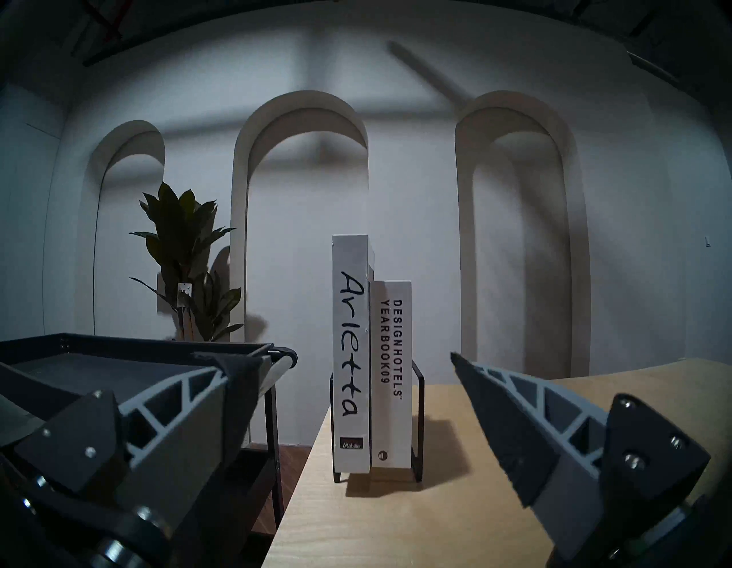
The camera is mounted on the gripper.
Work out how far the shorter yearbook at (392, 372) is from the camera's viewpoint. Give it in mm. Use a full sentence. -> From the lens, the shorter yearbook at (392, 372) is about 310 mm away.
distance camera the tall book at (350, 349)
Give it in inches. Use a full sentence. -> The camera sees the tall book at (350, 349) at a depth of 11.9 in.
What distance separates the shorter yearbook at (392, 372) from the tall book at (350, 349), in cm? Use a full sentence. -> The direct distance between the shorter yearbook at (392, 372) and the tall book at (350, 349) works out to 5.5 cm.
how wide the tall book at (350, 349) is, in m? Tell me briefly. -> Edge to edge, the tall book at (350, 349) spans 0.040 m.
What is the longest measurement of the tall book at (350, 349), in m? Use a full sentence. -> The actual length of the tall book at (350, 349) is close to 0.268 m.
